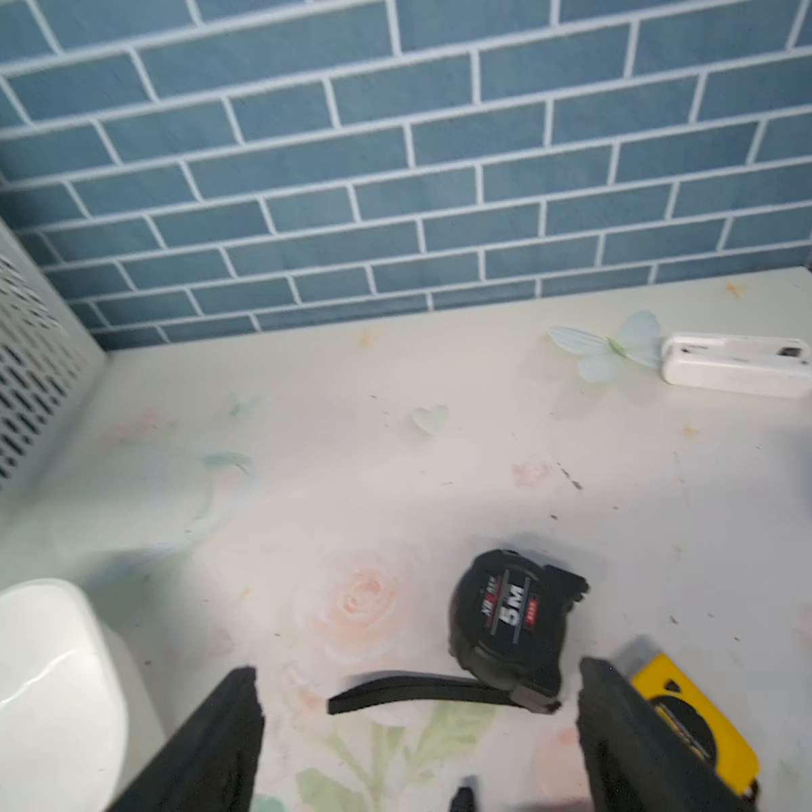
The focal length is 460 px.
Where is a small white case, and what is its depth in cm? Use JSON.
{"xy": [750, 365], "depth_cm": 36.3}
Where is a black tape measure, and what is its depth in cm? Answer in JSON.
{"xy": [511, 604], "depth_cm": 25.9}
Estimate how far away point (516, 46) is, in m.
0.370
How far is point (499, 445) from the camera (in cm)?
38.3
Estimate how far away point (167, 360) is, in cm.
52.9
